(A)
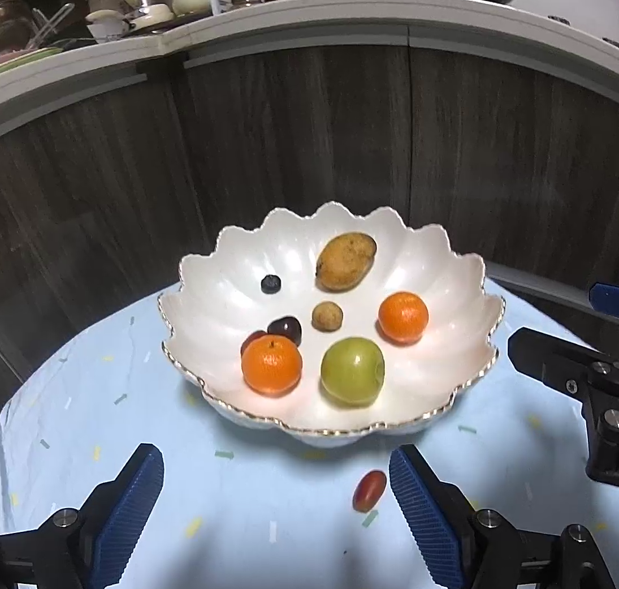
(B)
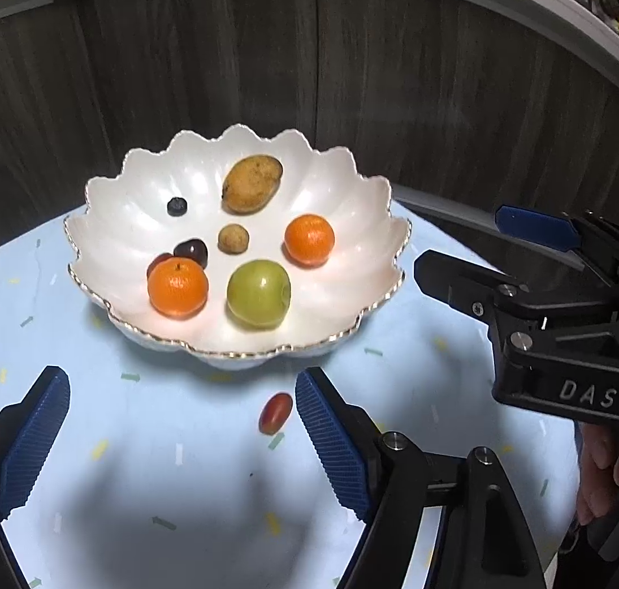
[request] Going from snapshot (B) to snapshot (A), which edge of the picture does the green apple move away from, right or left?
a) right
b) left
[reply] b
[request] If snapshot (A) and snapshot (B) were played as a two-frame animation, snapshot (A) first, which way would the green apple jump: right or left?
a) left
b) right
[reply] a
